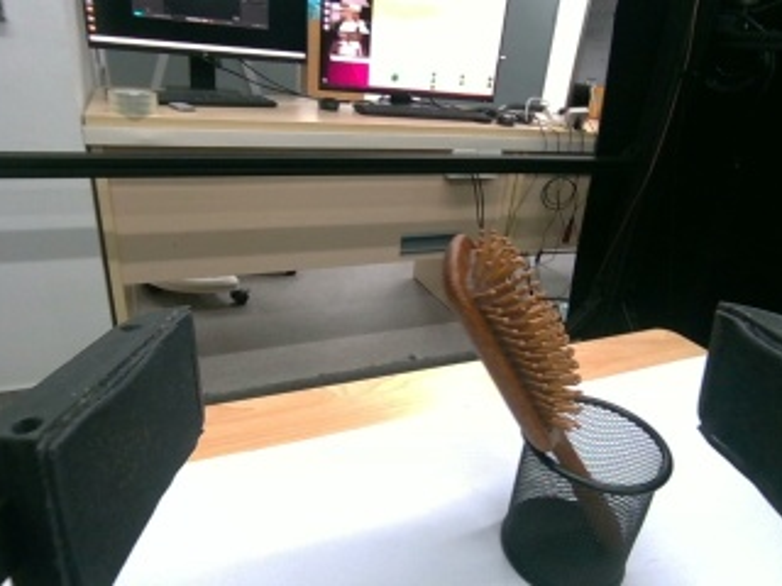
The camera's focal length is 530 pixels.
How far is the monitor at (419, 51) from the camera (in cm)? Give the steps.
True span ≈ 60.6 cm
Endpoints: (316, 51), (499, 51)
Span in the image = 499 − 316 = 183 px
Depth = focal length × true span ÷ span in the image = 530 × 60.6 ÷ 183 = 175.5 cm
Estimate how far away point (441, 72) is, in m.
1.74
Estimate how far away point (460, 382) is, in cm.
57.2
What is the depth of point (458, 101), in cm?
179.7
